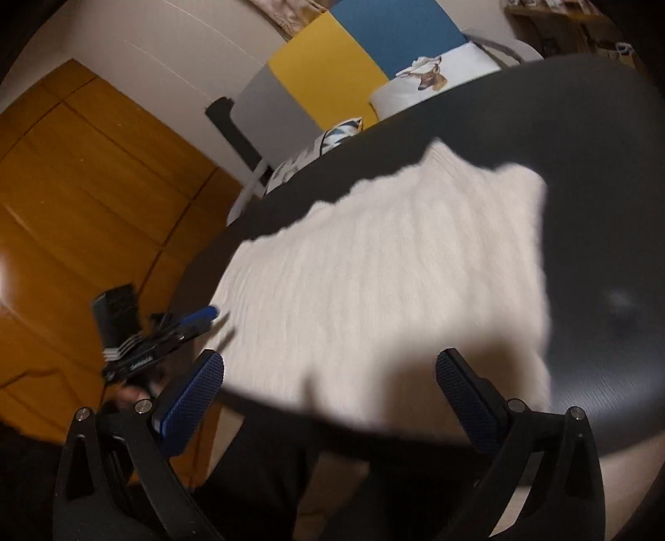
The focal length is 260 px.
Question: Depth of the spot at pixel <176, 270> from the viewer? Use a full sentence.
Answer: The camera depth at the spot at pixel <176, 270> is 1.294 m.

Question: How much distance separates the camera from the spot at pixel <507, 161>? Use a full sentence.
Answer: The depth of the spot at pixel <507, 161> is 0.175 m.

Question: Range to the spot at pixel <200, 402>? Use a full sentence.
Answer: Looking through the camera, the spot at pixel <200, 402> is about 0.087 m away.

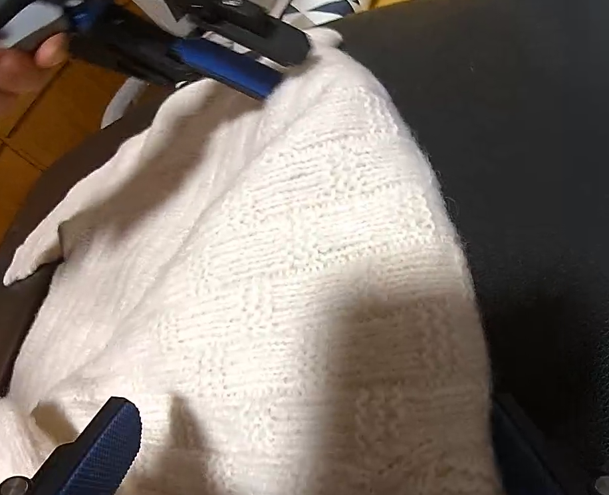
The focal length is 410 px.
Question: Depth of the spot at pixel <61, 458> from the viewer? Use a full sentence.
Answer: The camera depth at the spot at pixel <61, 458> is 0.069 m.

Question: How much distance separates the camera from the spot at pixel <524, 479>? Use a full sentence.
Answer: The depth of the spot at pixel <524, 479> is 0.065 m.

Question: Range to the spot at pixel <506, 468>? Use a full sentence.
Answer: Looking through the camera, the spot at pixel <506, 468> is about 0.072 m away.

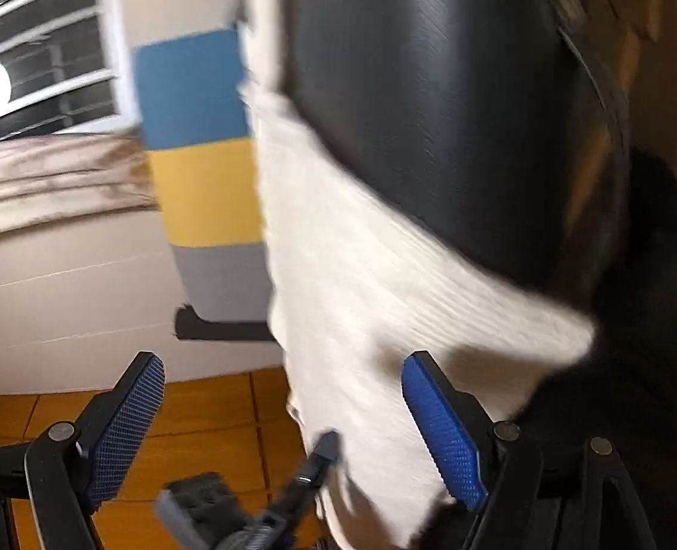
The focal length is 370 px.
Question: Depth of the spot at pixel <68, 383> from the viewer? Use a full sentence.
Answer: The camera depth at the spot at pixel <68, 383> is 1.617 m.

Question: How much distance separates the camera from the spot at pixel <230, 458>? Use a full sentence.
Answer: The depth of the spot at pixel <230, 458> is 1.422 m.

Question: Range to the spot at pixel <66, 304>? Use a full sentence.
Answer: Looking through the camera, the spot at pixel <66, 304> is about 1.414 m away.

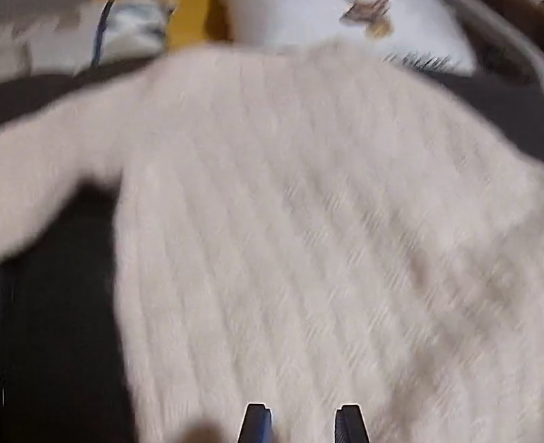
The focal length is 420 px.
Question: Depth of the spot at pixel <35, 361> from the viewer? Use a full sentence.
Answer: The camera depth at the spot at pixel <35, 361> is 0.169 m.

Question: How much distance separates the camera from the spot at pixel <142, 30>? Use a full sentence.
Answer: The depth of the spot at pixel <142, 30> is 0.644 m.

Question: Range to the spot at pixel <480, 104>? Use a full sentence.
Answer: Looking through the camera, the spot at pixel <480, 104> is about 0.394 m away.

